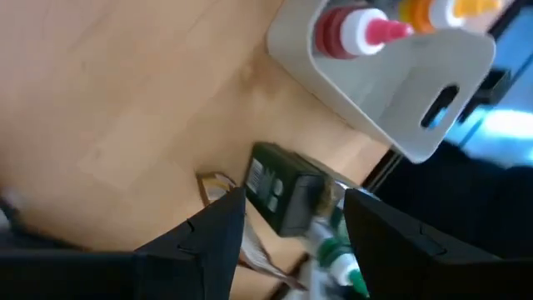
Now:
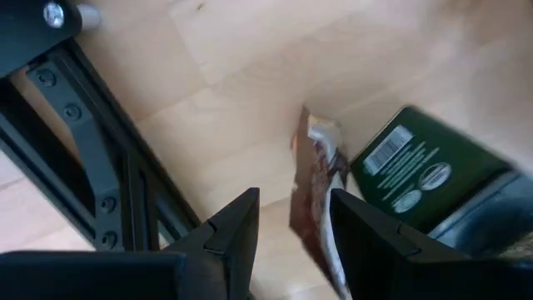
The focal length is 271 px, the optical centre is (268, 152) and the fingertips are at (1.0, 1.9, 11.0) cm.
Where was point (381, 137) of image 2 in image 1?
[248, 168]
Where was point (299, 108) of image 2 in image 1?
[195, 176]
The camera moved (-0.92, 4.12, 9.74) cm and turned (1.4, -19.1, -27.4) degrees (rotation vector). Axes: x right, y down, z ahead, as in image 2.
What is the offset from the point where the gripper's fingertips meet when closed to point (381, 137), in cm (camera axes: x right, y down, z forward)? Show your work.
Same point in image 1: (248, 168)
Lens distortion: small
With the camera's turn undone = (248, 168) rotated by (-1.4, 19.1, 27.4) degrees = (329, 185)
Parallax in x = 329 - 381 = -52 px
Pixels from centre = 329 - 268 = 61 px
Depth = (focal length × move right - pixels from centre × move ahead) / parallax = (271 × (-0.92) - 61 × 9.74) / (-52) = (-249.32 - 594.14) / (-52) = -843.46 / (-52) = 16.2 cm
Right of the camera = (x - centre x) × depth / focal length = (381 - 268) × 16.2 / 271 = 6.8 cm
Down from the camera = (y - centre y) × depth / focal length = (137 - 152) × 16.2 / 271 = -0.9 cm
From the fingertips = (right, down, depth) - fingertips = (6.8, -0.9, 16.2) - (1.0, 1.9, 11.0) = (5.8, -2.8, 5.2) cm
Would closing now pinch that exact spot? no
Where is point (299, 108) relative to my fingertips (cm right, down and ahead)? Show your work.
Same point in image 1: (195, 176)
Lens distortion: small
With the camera's turn undone = (195, 176) rotated by (-1.4, 19.1, 27.4) degrees = (279, 167)
Parallax in y = 167 - 108 = 59 px
Pixels from centre = 167 - 152 = 15 px
Depth = (focal length × move down - pixels from centre × move ahead) / parallax = (271 × 4.12 - 15 × 9.74) / 59 = (1116.52 - 146.1) / 59 = 970.42 / 59 = 16.4 cm
Right of the camera = (x - centre x) × depth / focal length = (299 - 268) × 16.4 / 271 = 1.9 cm
Down from the camera = (y - centre y) × depth / focal length = (108 - 152) × 16.4 / 271 = -2.7 cm
From the fingertips = (right, down, depth) - fingertips = (1.9, -2.7, 16.4) - (1.0, 1.9, 11.0) = (0.9, -4.6, 5.4) cm
Would closing now pinch that exact spot? no
